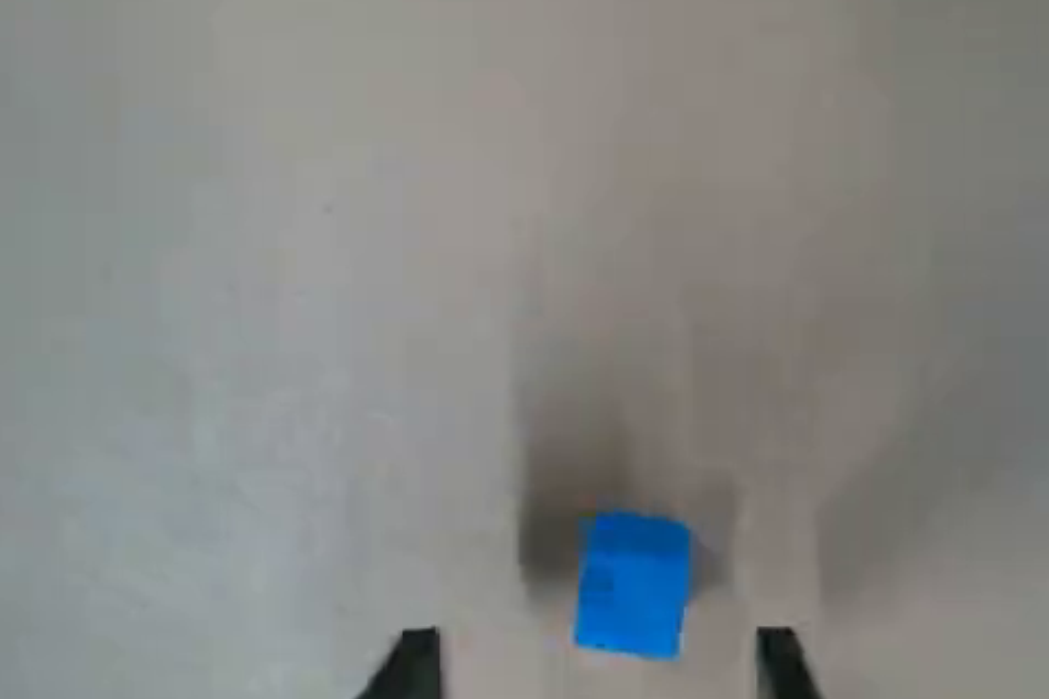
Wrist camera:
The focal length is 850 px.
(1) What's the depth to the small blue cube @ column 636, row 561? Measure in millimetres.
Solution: Looks like 153 mm.
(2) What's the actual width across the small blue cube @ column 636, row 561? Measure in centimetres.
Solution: 1.9 cm, roughly.
